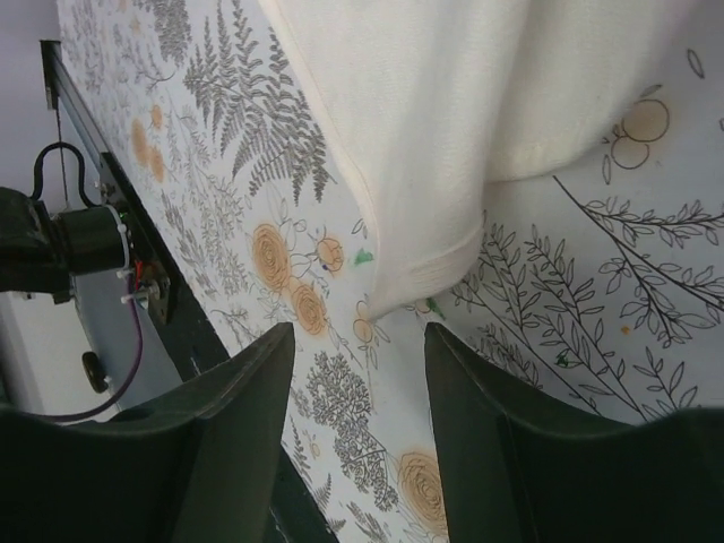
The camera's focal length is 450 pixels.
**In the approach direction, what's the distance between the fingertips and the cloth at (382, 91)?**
7.6 cm

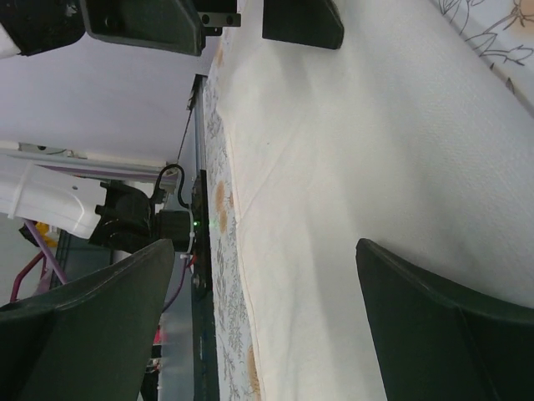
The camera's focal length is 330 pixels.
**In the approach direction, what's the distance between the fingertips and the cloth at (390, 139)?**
4.0 cm

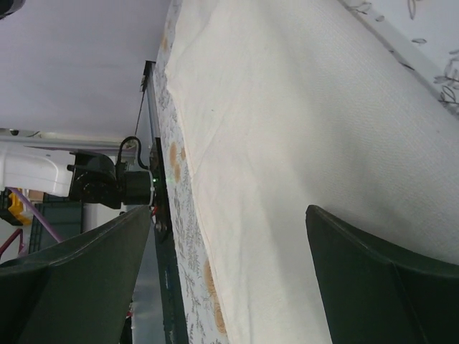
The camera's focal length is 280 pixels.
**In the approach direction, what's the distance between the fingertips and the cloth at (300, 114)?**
6.2 cm

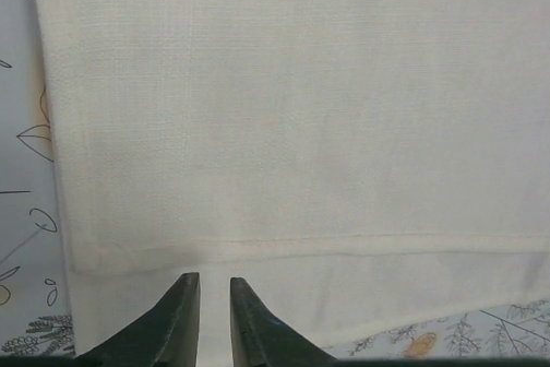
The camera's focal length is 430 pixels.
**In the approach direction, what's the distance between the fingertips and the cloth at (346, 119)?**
5.2 cm

